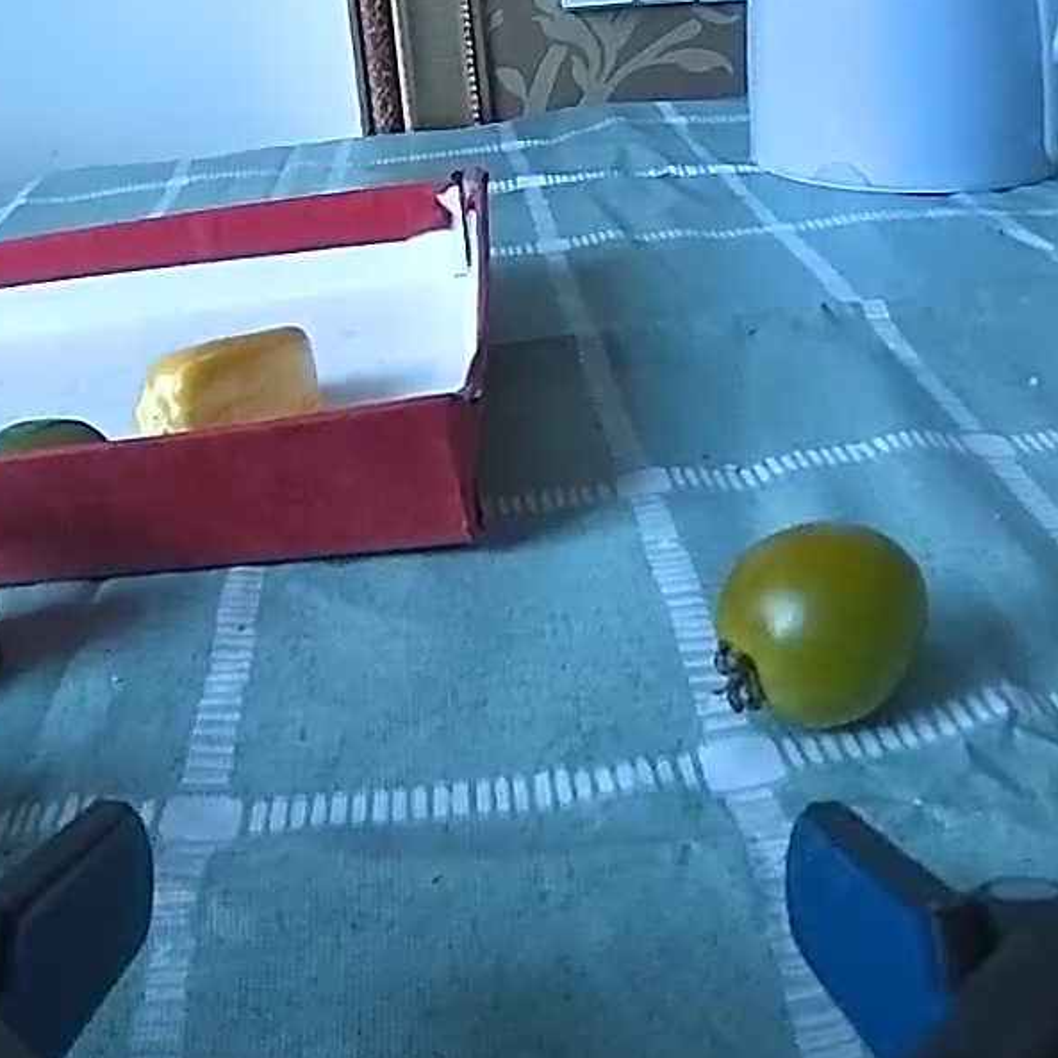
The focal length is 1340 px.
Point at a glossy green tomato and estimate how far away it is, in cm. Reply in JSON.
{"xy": [823, 625], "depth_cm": 20.7}
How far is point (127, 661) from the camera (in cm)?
25.9
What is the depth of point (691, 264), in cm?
45.7
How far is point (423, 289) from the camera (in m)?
0.432
